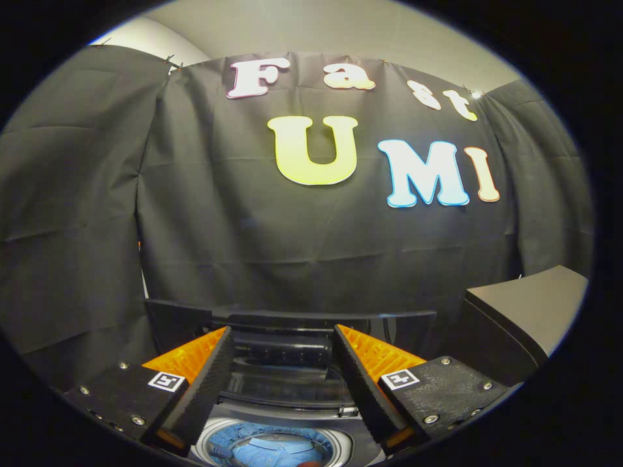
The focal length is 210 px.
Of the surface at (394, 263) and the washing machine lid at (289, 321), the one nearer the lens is the washing machine lid at (289, 321).
